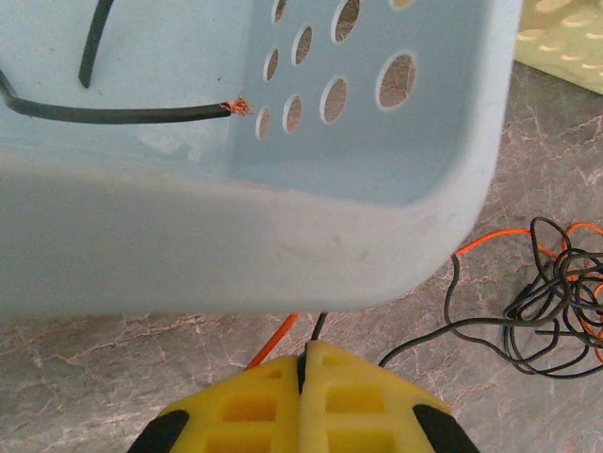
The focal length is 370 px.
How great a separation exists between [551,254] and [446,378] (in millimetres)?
90

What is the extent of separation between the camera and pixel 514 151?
172 mm

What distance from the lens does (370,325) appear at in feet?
0.479

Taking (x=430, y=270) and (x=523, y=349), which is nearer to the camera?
(x=430, y=270)

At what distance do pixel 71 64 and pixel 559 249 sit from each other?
22.9 cm

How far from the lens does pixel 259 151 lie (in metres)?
0.093

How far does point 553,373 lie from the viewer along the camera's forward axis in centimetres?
20.8

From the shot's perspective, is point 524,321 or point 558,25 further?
point 524,321

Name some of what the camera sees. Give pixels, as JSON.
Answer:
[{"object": "cables", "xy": [556, 302]}, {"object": "black cable", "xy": [122, 115]}]

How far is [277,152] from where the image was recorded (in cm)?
8.4

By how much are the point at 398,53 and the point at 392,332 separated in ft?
0.400

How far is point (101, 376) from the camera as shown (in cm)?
10.5

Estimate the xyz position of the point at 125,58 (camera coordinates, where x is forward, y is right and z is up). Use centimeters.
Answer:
(9.7, -4.5, 4.4)

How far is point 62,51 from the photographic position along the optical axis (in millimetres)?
91

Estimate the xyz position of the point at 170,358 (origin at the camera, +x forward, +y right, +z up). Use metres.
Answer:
(0.113, -0.039, -0.040)

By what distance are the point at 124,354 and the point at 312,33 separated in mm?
99

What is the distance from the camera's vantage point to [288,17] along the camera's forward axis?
0.088 meters

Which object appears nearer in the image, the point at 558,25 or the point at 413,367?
the point at 558,25
